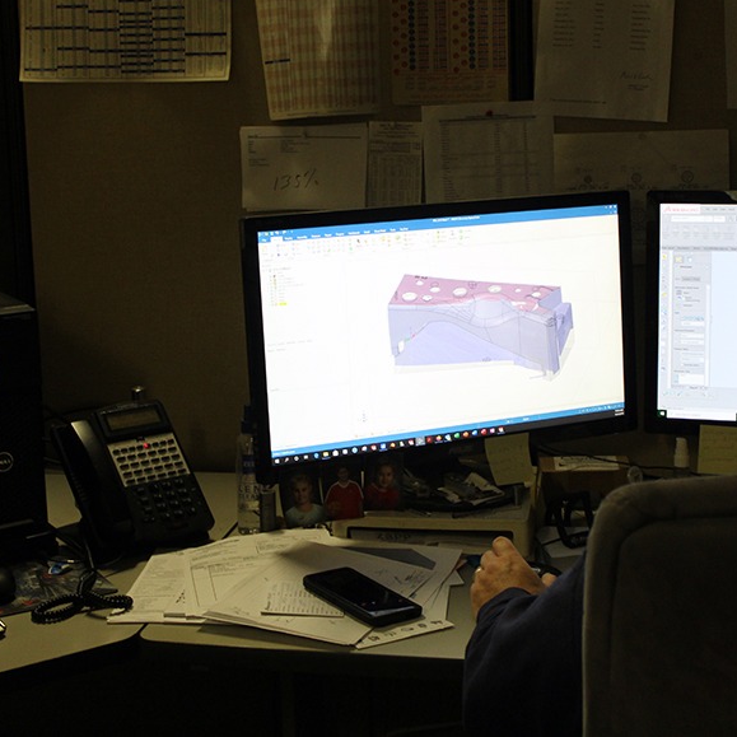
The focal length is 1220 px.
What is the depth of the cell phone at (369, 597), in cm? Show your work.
Edges: (316, 572), (408, 622)
Real size parallel to the image plane ≈ 13.4 cm
Size in pixels = √((408 − 316)² + (622 − 572)²) = 105 px
Depth = focal length × real size ÷ size in pixels = 1220 × 13.4 ÷ 105 = 155.7 cm
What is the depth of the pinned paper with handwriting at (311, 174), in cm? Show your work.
Edges: (240, 168), (367, 168)
Real size parallel to the image plane ≈ 20.6 cm
Size in pixels = 367 − 240 = 127 px
Depth = focal length × real size ÷ size in pixels = 1220 × 20.6 ÷ 127 = 197.9 cm
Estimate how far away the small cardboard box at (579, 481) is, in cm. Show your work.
Edges: (538, 481), (630, 481)
Real size parallel to the image plane ≈ 14.0 cm
Size in pixels = 630 − 538 = 92 px
Depth = focal length × real size ÷ size in pixels = 1220 × 14.0 ÷ 92 = 185.7 cm
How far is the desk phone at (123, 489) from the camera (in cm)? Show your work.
Edges: (109, 405), (156, 552)
Real size parallel to the image plane ≈ 22.4 cm
Size in pixels = √((156 − 109)² + (552 − 405)²) = 154 px
Depth = focal length × real size ÷ size in pixels = 1220 × 22.4 ÷ 154 = 177.5 cm
